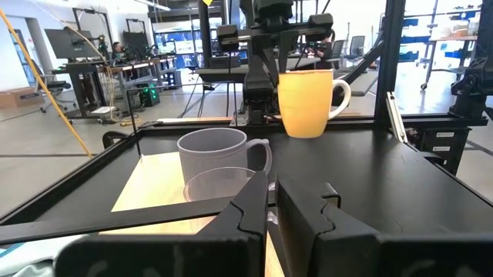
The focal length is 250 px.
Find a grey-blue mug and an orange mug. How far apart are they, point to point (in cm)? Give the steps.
Grey-blue mug: pixel (208, 145), depth ≈ 34.2 cm
Orange mug: pixel (305, 87), depth ≈ 36.2 cm
Offset across the image ≈ 16.1 cm
Depth offset = 36.2 - 34.2 = 2.0 cm
Distance = √(offset across the image² + depth offset²) = √(16.1² + 2.0²) = 16.2 cm
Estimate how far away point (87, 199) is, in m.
0.451
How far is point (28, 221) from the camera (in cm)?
40.0
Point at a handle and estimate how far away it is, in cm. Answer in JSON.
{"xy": [256, 141], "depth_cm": 33.1}
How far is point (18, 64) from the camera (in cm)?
502.8
